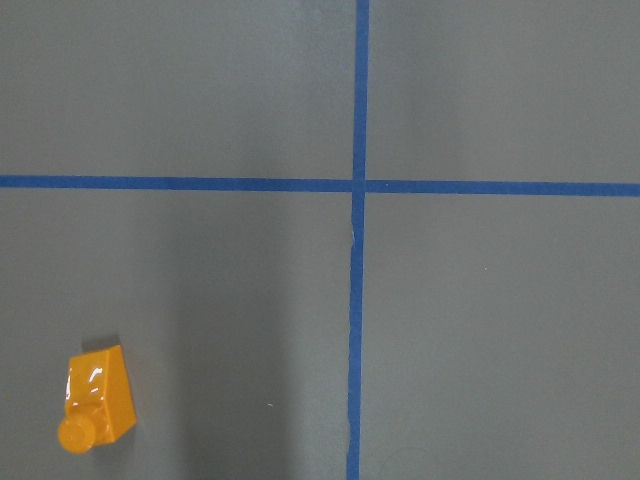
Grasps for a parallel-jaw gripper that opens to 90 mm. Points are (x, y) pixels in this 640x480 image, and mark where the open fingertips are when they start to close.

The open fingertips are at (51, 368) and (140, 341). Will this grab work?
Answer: Yes

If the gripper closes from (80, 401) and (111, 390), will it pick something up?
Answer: No

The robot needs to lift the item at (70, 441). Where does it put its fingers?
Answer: [[47, 406], [144, 392]]

